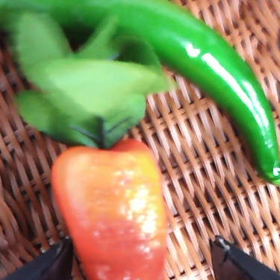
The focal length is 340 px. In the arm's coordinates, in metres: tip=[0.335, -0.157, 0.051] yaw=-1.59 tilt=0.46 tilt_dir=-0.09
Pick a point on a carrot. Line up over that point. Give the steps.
Carrot: at (115, 238)
Where the gripper would land: (143, 252)
Offset right in the picture ≈ -0.010 m
Offset up in the picture ≈ 0.009 m
Picture right, in the arm's axes = (cos(yaw), sin(yaw)) = (cos(-1.59), sin(-1.59)) = (-0.019, -1.000)
Picture up, in the arm's axes = (-sin(yaw), cos(yaw)) = (1.000, -0.019)
Move = offset right · picture right + offset up · picture up = -0.010 · (-0.019, -1.000) + 0.009 · (1.000, -0.019) = (0.009, 0.010) m
Target = tip + move = (0.335, -0.157) + (0.009, 0.010) = (0.344, -0.147) m
Length of the move = √(0.009² + 0.010²) = 0.013 m
Already lined up (within 0.02 m)? 0.013 < 0.02, so yes
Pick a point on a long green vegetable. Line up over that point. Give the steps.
Long green vegetable: at (212, 67)
Where the gripper would land: (143, 252)
Offset right in the picture ≈ 0.028 m
Offset up in the picture ≈ 0.075 m
Picture right, in the arm's axes = (cos(yaw), sin(yaw)) = (cos(-1.59), sin(-1.59)) = (-0.019, -1.000)
Picture up, in the arm's axes = (-sin(yaw), cos(yaw)) = (1.000, -0.019)
Move = offset right · picture right + offset up · picture up = 0.028 · (-0.019, -1.000) + 0.075 · (1.000, -0.019) = (0.074, -0.029) m
Target = tip + move = (0.335, -0.157) + (0.074, -0.029) = (0.409, -0.186) m
Length of the move = √(0.074² + (-0.029)²) = 0.079 m
Already lined up (within 0.02 m)? 0.079 ≥ 0.02, so no
